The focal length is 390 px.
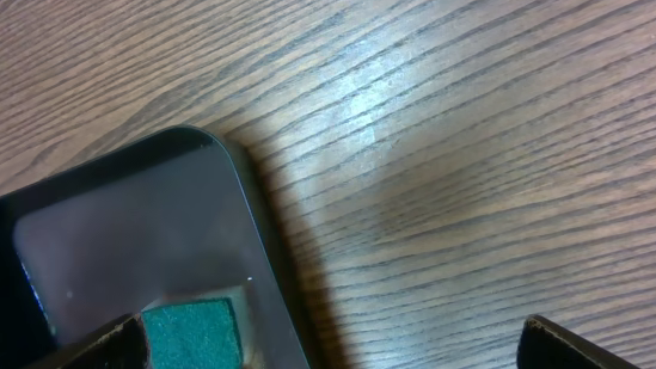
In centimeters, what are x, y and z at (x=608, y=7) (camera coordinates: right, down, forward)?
(12.8, -8.0, 17.5)

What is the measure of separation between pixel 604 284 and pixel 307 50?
19.2 cm

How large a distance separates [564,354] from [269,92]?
0.571 ft

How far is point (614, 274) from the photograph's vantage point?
0.625ft

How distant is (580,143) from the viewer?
185 millimetres

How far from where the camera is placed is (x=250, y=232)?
0.718 ft

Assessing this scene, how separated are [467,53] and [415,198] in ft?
0.249

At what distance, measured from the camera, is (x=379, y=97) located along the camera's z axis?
0.198m

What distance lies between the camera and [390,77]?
0.642ft

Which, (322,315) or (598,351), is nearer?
(598,351)

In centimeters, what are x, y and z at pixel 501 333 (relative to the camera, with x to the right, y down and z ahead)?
(9.3, 8.0, 20.5)

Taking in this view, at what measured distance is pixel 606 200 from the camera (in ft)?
0.612

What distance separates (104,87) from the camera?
8.79 inches

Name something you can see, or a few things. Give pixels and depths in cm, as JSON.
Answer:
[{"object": "table", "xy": [489, 159], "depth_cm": 19.3}, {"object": "black tray", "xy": [132, 229], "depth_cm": 23.2}]

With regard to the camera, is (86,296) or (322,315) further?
(86,296)

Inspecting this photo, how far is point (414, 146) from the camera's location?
0.199 m

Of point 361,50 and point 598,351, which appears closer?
point 598,351

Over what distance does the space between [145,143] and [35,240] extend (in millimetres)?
126
